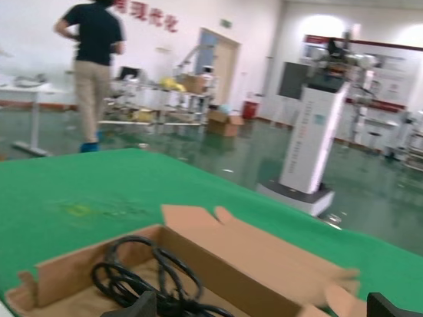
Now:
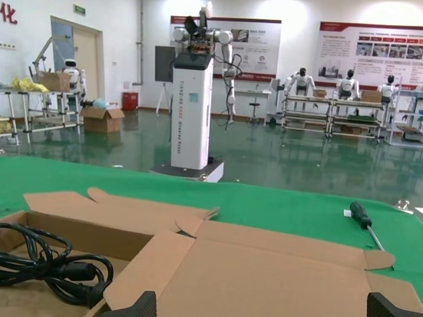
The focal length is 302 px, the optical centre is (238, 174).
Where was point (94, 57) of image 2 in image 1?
[227, 66]
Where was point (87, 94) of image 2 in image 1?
[216, 98]
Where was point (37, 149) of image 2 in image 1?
[164, 140]
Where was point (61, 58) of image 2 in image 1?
[201, 64]
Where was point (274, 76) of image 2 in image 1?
[403, 107]
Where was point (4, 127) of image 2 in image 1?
[144, 117]
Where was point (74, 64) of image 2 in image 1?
[210, 71]
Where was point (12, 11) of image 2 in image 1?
[174, 21]
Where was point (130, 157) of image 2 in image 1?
[238, 163]
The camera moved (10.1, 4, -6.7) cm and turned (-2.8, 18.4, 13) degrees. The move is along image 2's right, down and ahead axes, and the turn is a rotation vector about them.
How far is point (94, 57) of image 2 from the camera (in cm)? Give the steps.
In image 1: (227, 66)
Lens distortion: small
With the camera's turn undone = (227, 66) rotated by (2.8, -18.4, -13) degrees = (95, 57)
Shift in x = 95 - 94 = 1 px, too small to triangulate
Depth by eye: about 606.3 cm
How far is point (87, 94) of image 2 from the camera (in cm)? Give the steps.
In image 1: (216, 98)
Lens distortion: small
With the camera's turn undone = (216, 98) rotated by (2.8, -18.4, -13) degrees = (91, 94)
Shift in x = 91 - 87 = 4 px, too small to triangulate
Depth by eye: about 598.5 cm
